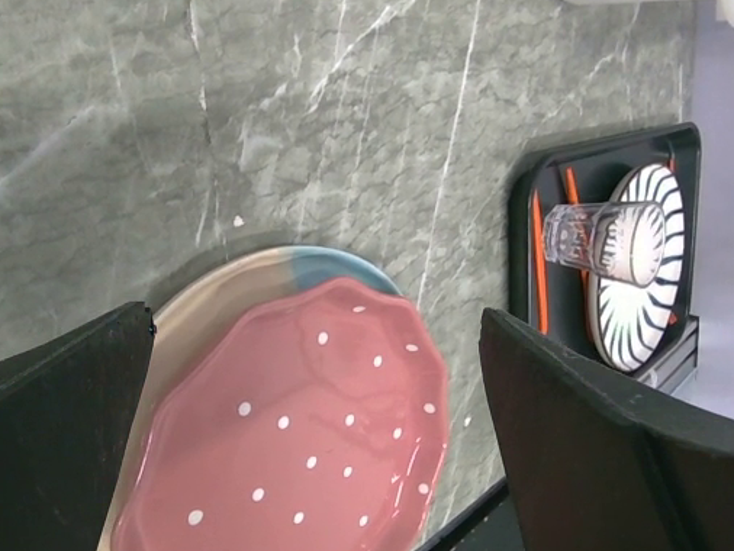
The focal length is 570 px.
Between the spot at pixel (599, 258) and the pink plate at pixel (298, 467), what's the distance? No need to be exact. Use a full sentence.

As the crow flies, the spot at pixel (599, 258) to the pink plate at pixel (298, 467) is 278 mm.

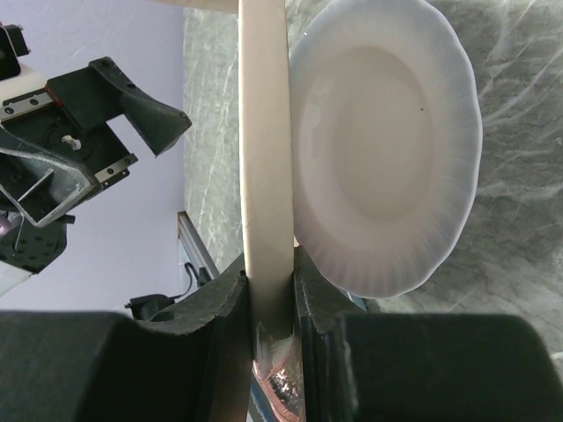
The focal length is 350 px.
Between the spot at pixel (144, 246) and the flat plate at pixel (387, 149), what's the distance? No need to be exact. Use a full sentence.

As the crow flies, the spot at pixel (144, 246) to the flat plate at pixel (387, 149) is 753 mm.

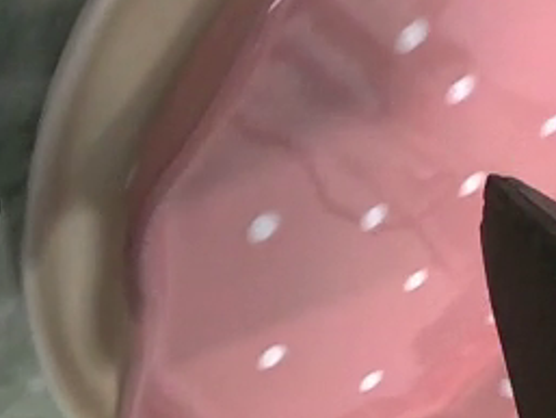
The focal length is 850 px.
Between the spot at pixel (128, 18) and the spot at pixel (429, 148), what's the distance? No need to be exact. Use a full sentence.

As the crow flies, the spot at pixel (128, 18) to the spot at pixel (429, 148) is 85 mm.

